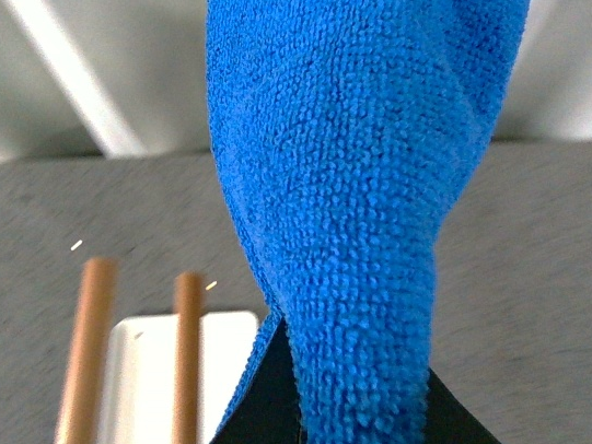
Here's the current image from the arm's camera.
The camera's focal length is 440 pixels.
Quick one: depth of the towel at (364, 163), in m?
0.068 meters
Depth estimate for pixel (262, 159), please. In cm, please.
7.9 centimeters
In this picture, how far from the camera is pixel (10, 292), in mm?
361 millimeters
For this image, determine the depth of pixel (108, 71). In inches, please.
13.3 inches
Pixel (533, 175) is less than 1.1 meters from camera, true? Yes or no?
yes
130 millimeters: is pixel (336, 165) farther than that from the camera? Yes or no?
no
